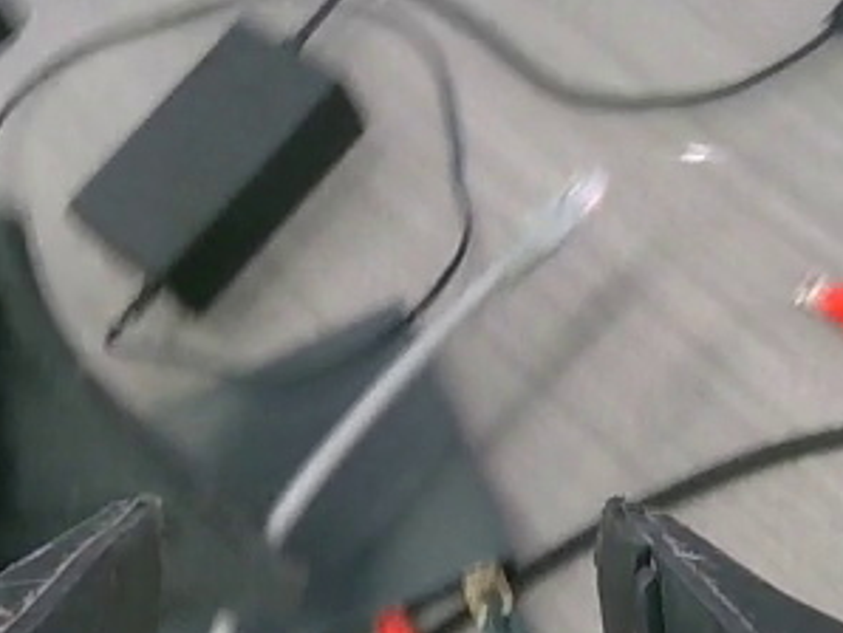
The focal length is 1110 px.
> Would the black adapter brick at pixel (258, 120) need to be nudged right or left to be horizontally centred in the image? Format: JSON
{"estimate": "right"}
> Would a 90mm gap between the fingers be too small for the black adapter brick at pixel (258, 120)? Format: JSON
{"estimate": false}
